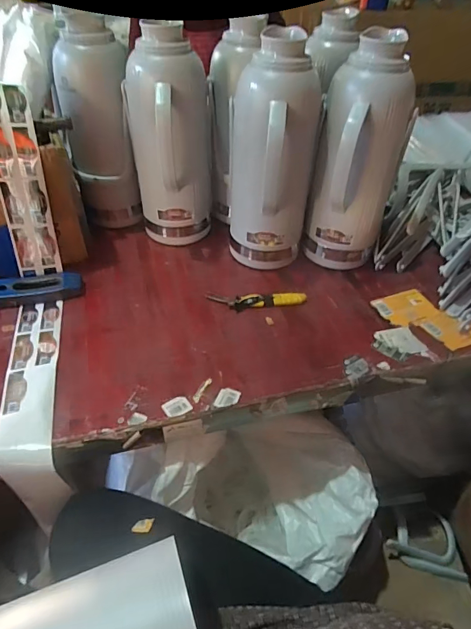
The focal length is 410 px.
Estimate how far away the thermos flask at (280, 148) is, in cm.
67.7
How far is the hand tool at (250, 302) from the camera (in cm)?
69.0
